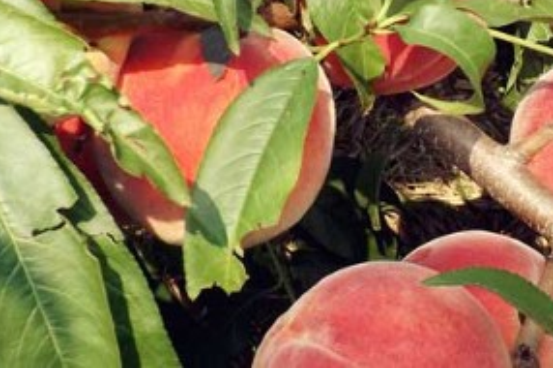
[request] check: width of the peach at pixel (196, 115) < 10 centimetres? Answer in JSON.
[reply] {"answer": true}
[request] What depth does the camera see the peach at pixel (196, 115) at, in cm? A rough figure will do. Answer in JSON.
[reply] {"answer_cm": 68}
